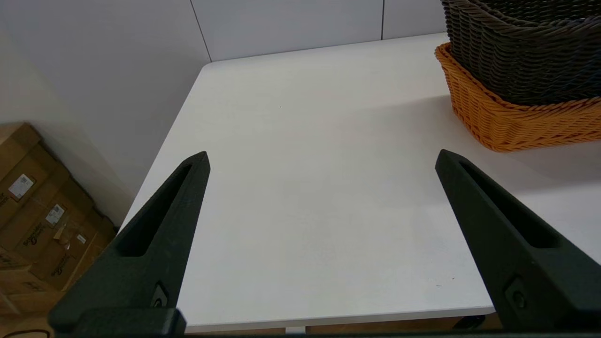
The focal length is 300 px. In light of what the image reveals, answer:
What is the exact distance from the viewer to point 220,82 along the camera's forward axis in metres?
0.61

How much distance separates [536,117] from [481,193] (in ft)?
1.02

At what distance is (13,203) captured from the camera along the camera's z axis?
2.632 feet

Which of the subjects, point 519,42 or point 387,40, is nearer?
point 519,42

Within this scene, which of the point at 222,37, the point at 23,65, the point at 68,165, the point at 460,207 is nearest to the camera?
the point at 460,207

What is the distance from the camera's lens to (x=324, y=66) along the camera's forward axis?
0.62 m

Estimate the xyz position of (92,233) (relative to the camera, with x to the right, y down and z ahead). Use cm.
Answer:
(-75.9, 21.4, 107.1)

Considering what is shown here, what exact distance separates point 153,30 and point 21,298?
947 mm

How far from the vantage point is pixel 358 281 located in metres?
0.29

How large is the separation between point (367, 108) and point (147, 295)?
1.558ft

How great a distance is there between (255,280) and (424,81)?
44.6 cm

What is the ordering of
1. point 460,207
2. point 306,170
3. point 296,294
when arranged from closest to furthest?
1. point 460,207
2. point 296,294
3. point 306,170

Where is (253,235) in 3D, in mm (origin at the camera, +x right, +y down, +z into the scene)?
(-59, 71, 345)

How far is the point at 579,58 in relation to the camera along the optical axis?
0.30 meters

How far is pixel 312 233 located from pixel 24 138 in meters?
0.95

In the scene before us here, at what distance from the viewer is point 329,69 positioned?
0.61m

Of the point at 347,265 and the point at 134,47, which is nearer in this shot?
the point at 347,265

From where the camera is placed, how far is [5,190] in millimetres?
781

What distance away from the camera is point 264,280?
0.30 metres

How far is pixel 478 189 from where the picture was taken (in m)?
0.10

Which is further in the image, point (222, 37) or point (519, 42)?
point (222, 37)

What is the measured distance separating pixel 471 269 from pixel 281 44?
0.58 m

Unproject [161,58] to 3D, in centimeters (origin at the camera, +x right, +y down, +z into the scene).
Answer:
(-32.8, -26.1, 68.5)
